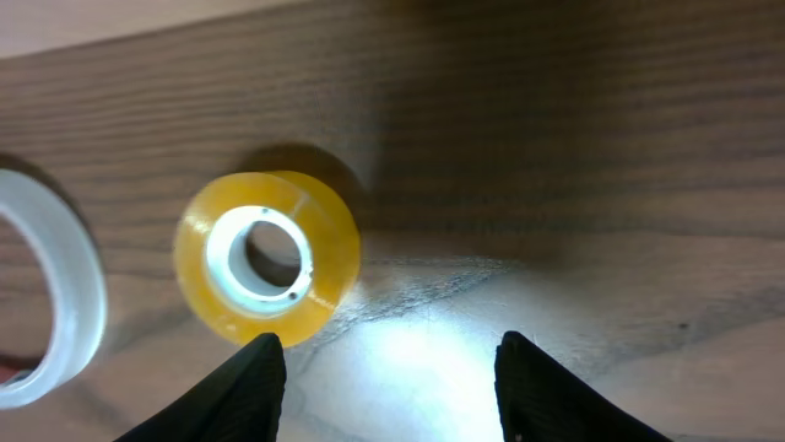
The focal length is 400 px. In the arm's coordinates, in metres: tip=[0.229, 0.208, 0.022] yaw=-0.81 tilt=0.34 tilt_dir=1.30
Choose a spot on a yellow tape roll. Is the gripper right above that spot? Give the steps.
Yellow tape roll: pixel (247, 307)
Spot straight below the gripper: (409, 310)
Offset right in the picture: about -0.050 m
Offset up in the picture: about 0.003 m
Picture right, in the arm's axes = (cos(yaw), sin(yaw)) = (cos(-0.81), sin(-0.81)) = (0.689, -0.724)
Picture up, in the arm's axes = (-sin(yaw), cos(yaw)) = (0.724, 0.689)
Move = offset right * picture right + offset up * picture up = -0.050 * (0.689, -0.724) + 0.003 * (0.724, 0.689) = (-0.032, 0.038) m
Goal = tip + move = (0.229, 0.208) + (-0.032, 0.038) = (0.197, 0.246) m
Distance to move = sqrt((-0.032)^2 + 0.038^2) = 0.050 m
Lined up (within 0.02 m)? 0.050 >= 0.02, so no
